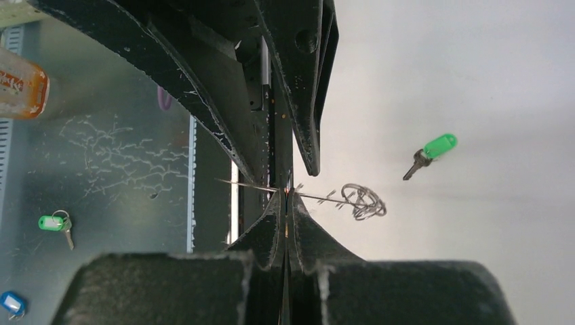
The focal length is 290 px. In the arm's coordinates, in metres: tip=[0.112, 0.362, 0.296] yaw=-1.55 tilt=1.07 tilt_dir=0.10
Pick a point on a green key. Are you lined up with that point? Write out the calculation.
Green key: pixel (444, 143)
Spot straight below the gripper: (314, 206)
Gap right in the picture ≈ 0.187 m
Gap up in the picture ≈ 0.087 m
Picture right, in the arm's axes = (cos(yaw), sin(yaw)) = (cos(-1.55), sin(-1.55)) = (0.021, -1.000)
Picture up, in the arm's axes = (-sin(yaw), cos(yaw)) = (1.000, 0.021)
Move = gap right * picture right + gap up * picture up = 0.187 * (0.021, -1.000) + 0.087 * (1.000, 0.021) = (0.091, -0.185) m
Goal = tip + move = (0.112, 0.362) + (0.091, -0.185) = (0.203, 0.177) m
Distance to move = sqrt(0.091^2 + (-0.185)^2) = 0.206 m
Lined up (within 0.02 m)? 0.206 >= 0.02, so no
